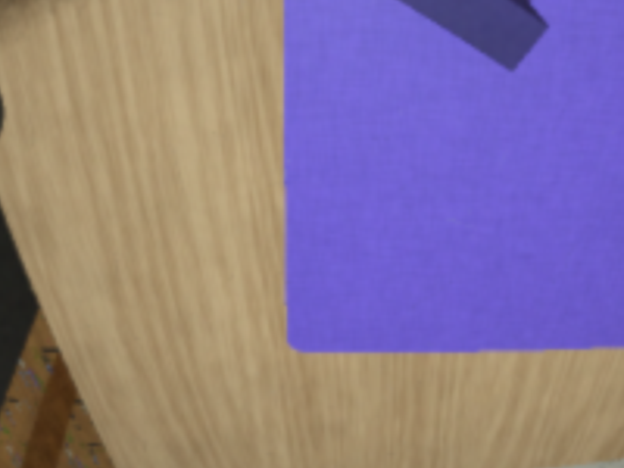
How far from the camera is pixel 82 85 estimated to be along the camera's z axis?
0.413 metres

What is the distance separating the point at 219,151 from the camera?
44.4cm

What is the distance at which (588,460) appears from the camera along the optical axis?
67.3 centimetres

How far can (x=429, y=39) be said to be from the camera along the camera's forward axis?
1.295ft

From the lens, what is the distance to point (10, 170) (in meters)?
0.452

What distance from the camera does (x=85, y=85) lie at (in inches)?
16.28

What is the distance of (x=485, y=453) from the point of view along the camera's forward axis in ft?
2.155

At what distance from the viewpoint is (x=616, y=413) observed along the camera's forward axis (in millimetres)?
623

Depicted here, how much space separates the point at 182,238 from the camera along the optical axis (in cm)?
48.8
